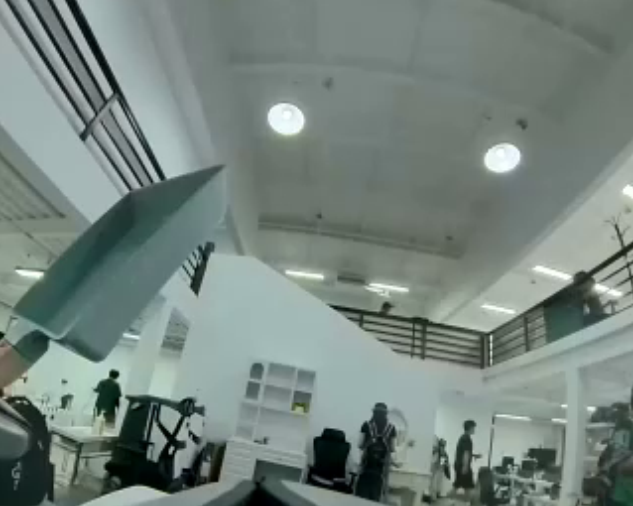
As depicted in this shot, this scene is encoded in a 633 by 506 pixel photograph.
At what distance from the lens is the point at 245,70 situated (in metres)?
4.592

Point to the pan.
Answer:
(118,286)

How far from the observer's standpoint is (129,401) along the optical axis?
2450mm

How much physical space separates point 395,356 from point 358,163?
360.3 centimetres

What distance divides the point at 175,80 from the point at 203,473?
5.142 m

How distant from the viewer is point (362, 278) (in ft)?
29.291

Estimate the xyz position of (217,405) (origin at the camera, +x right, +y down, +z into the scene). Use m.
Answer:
(-1.323, 2.036, 3.522)

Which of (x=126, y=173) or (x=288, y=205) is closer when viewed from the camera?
(x=126, y=173)

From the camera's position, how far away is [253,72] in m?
4.613

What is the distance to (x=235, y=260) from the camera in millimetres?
4866

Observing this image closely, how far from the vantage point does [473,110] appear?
4545mm

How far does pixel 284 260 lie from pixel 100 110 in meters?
6.873

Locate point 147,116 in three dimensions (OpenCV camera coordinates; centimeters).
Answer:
(-197.0, -178.8, 335.3)

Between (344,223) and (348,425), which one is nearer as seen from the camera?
(348,425)

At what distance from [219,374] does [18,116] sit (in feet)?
11.954

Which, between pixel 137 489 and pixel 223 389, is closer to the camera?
pixel 137 489

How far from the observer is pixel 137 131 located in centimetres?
296.5

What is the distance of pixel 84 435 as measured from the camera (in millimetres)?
2026
